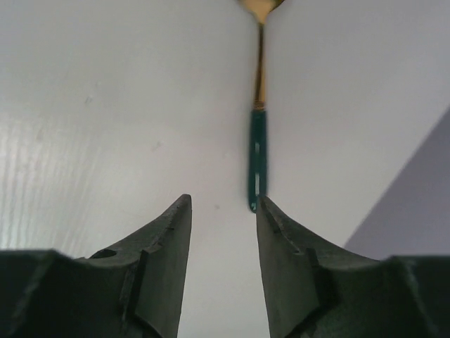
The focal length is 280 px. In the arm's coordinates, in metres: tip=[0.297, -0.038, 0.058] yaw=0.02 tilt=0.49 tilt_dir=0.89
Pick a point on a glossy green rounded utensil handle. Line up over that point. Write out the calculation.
Glossy green rounded utensil handle: at (258, 123)
Going straight down, the gripper lands at: (200, 157)
Offset right in the image: about 0.042 m
Offset up in the image: about 0.020 m
Image right, in the arm's axes = (cos(yaw), sin(yaw)) = (cos(0.02), sin(0.02)) = (1.000, 0.020)
Image up, in the arm's axes = (-sin(yaw), cos(yaw)) = (-0.020, 1.000)
Move = offset right * image right + offset up * image up = 0.042 * (1.000, 0.020) + 0.020 * (-0.020, 1.000) = (0.042, 0.021) m
New position = tip + move = (0.297, -0.038) + (0.042, 0.021) = (0.339, -0.017) m
Distance to move = sqrt(0.042^2 + 0.021^2) = 0.047 m
Lined up before moving (within 0.02 m)? 0.047 >= 0.02, so no
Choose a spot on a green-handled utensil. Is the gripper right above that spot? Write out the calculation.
Green-handled utensil: at (258, 153)
Going straight down, the gripper lands at: (200, 157)
Offset right in the image: about 0.043 m
Offset up in the image: about -0.002 m
Image right, in the arm's axes = (cos(yaw), sin(yaw)) = (cos(0.02), sin(0.02)) = (1.000, 0.020)
Image up, in the arm's axes = (-sin(yaw), cos(yaw)) = (-0.020, 1.000)
Move = offset right * image right + offset up * image up = 0.043 * (1.000, 0.020) + (-0.002) * (-0.020, 1.000) = (0.043, -0.001) m
New position = tip + move = (0.297, -0.038) + (0.043, -0.001) = (0.340, -0.039) m
Distance to move = sqrt(0.043^2 + (-0.001)^2) = 0.043 m
Lined up (within 0.02 m)? 0.043 >= 0.02, so no
